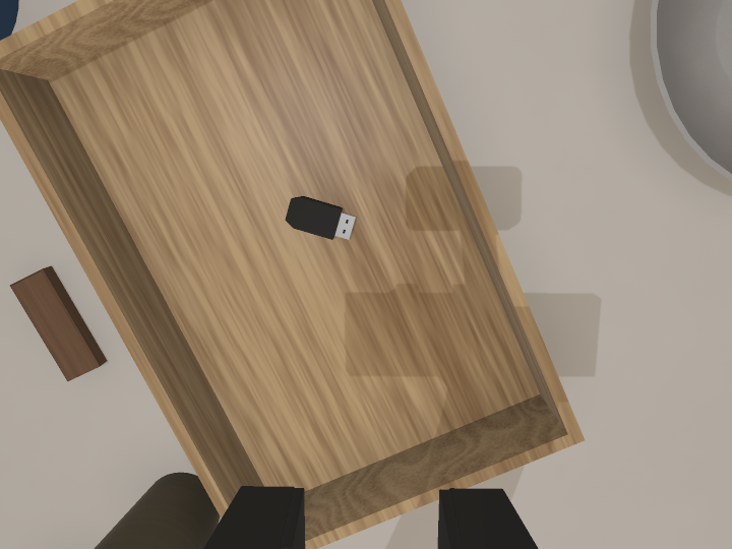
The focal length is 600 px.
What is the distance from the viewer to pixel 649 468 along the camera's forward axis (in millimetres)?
390

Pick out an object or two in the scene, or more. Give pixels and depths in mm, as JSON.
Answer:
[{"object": "bin", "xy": [264, 302], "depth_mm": 369}, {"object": "plug", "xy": [319, 218], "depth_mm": 348}, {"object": "block", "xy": [58, 322], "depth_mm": 363}]

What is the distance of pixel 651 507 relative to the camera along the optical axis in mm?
396

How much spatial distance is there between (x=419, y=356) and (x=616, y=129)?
7.00 inches

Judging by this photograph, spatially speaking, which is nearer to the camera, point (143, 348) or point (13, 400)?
point (143, 348)

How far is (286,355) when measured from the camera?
1.231 ft

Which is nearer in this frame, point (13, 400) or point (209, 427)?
point (209, 427)

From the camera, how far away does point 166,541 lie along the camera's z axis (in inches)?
12.55

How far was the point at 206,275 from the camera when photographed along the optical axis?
1.200ft

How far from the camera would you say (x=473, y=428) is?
14.73 inches

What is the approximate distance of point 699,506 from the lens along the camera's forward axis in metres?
0.395

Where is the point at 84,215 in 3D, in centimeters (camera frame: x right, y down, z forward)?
(-15.0, -3.2, 32.0)

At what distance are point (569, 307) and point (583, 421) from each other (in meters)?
0.076

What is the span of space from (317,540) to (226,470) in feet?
0.217

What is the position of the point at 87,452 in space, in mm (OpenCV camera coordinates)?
(-182, 117, 393)

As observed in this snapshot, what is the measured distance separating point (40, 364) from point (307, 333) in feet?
0.565

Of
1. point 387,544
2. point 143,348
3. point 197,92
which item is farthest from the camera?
point 387,544

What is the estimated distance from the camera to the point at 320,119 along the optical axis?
1.140 feet
